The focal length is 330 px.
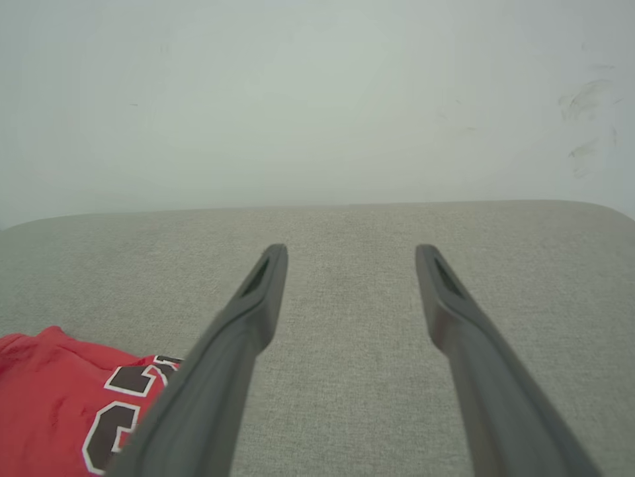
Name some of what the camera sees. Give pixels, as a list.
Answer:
- garment [31, 403]

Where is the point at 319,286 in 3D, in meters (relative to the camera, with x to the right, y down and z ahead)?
(0.002, 0.050, 0.339)

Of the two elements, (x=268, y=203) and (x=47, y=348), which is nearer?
(x=47, y=348)

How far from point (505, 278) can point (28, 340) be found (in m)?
0.446

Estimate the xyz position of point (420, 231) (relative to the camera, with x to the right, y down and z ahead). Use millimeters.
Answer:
(134, -10, 408)

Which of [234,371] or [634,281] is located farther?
[634,281]

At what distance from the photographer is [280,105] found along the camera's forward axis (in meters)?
0.612

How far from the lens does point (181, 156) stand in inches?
28.03

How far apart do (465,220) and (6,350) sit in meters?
0.491

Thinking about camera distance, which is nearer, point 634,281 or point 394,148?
point 634,281

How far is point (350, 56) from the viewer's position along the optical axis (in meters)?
0.544

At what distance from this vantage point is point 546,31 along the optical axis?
46.1 centimetres

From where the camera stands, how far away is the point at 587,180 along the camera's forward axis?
558 millimetres

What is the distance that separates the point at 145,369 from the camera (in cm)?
25.0

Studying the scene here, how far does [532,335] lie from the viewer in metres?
0.254

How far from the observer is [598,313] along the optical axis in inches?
10.27

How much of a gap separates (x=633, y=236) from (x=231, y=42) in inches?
26.66

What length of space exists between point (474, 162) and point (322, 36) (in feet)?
1.165
